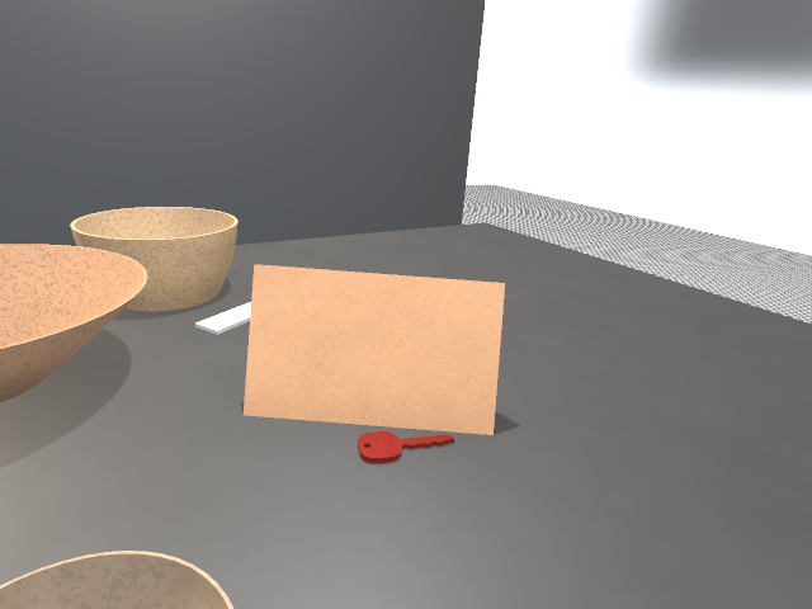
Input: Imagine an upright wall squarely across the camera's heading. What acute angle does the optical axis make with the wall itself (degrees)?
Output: 69
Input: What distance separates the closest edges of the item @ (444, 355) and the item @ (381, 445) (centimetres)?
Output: 0.8
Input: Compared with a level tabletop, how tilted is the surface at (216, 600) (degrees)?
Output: 80
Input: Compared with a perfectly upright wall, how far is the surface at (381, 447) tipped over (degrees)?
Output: 90
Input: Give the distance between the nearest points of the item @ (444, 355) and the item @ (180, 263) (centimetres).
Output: 14.9
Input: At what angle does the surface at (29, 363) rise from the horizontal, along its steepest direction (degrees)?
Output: 43
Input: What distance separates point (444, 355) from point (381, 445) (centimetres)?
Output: 6.8
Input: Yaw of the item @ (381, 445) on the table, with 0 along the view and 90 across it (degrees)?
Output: 75
